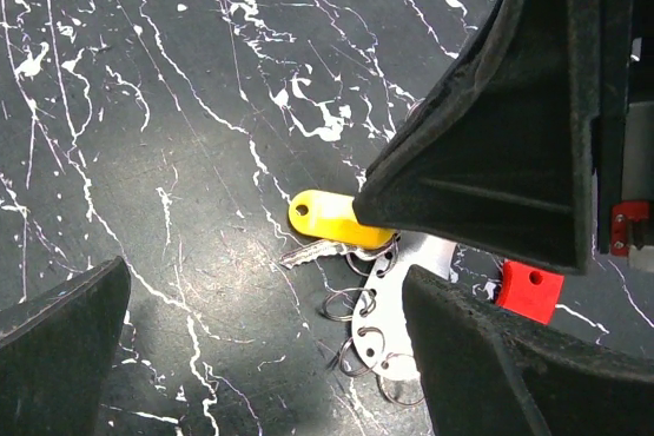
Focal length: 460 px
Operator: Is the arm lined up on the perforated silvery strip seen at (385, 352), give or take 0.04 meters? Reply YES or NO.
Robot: NO
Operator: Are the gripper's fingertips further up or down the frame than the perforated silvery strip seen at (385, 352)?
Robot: up
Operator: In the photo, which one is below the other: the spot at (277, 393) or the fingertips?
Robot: the spot at (277, 393)
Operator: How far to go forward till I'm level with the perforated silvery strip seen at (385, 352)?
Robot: about 0.5 centimeters
